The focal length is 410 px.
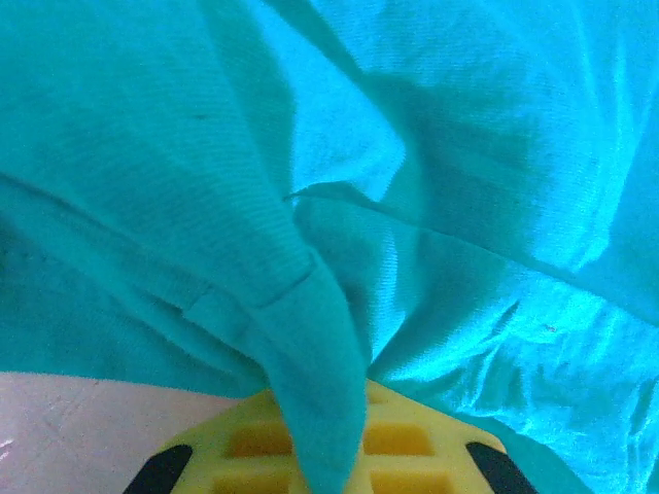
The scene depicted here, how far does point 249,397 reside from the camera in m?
0.08

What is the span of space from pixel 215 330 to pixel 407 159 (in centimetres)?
5.1

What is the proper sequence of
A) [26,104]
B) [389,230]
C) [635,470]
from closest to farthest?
[26,104], [389,230], [635,470]

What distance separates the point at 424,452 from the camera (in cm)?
6.7

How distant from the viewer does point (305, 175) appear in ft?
0.25

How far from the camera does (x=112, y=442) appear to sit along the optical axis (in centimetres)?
8.2

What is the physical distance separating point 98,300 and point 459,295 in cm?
7.1

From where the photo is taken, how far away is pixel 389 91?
0.262 ft

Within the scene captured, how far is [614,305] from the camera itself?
9.5 centimetres

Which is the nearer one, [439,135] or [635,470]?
[439,135]

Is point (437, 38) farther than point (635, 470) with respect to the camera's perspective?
No

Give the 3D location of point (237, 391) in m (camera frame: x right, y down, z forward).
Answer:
(-0.018, 0.030, 0.084)

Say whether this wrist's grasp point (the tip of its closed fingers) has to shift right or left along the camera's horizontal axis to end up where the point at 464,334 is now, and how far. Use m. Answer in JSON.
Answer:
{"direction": "right", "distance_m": 0.028}

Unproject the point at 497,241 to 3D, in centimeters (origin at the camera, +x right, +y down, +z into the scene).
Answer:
(3.6, -0.1, 8.3)

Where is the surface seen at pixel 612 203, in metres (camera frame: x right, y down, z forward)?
(0.071, -0.011, 0.098)

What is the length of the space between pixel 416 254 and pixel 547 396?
0.05 metres

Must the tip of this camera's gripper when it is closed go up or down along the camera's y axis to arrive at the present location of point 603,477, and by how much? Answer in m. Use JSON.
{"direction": "down", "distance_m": 0.024}

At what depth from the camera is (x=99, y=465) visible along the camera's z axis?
0.08 m

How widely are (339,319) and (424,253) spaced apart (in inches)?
0.98

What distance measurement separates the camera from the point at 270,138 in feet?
0.24

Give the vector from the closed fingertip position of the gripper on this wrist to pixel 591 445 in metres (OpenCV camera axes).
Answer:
(0.066, 0.014, 0.007)

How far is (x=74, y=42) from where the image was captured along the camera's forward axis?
63 mm

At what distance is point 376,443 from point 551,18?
94 mm

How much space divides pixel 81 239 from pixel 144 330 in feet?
0.07

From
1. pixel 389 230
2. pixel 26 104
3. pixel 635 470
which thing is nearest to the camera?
pixel 26 104

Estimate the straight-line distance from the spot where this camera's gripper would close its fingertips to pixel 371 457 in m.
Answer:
0.03

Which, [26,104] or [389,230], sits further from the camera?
[389,230]
